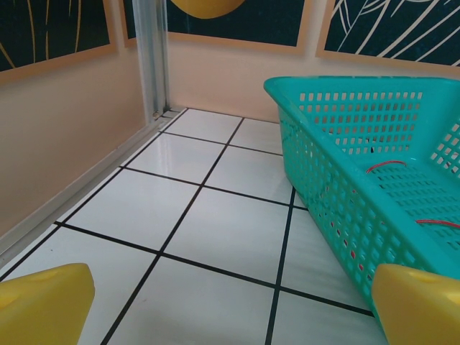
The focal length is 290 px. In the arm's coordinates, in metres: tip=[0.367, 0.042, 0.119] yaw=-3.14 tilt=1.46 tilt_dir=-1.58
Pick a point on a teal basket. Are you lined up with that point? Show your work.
Teal basket: at (323, 180)
Going straight down, the gripper lands: below the image
Gap right in the image ≈ 0.076 m
Gap up in the image ≈ 0.127 m
Image right, in the arm's axes = (cos(yaw), sin(yaw)) = (cos(-3.14), sin(-3.14)) = (-1.000, -0.002)
Image up, in the arm's axes = (-sin(yaw), cos(yaw)) = (0.002, -1.000)
Move = gap right * image right + gap up * image up = 0.076 * (-1.000, -0.002) + 0.127 * (0.002, -1.000) = (-0.076, -0.127) m
Goal = tip + move = (0.367, 0.042) + (-0.076, -0.127) = (0.291, -0.085) m
Length of the move = sqrt((-0.076)^2 + (-0.127)^2) = 0.148 m
Lined up (within 0.02 m)? 0.148 >= 0.02, so no
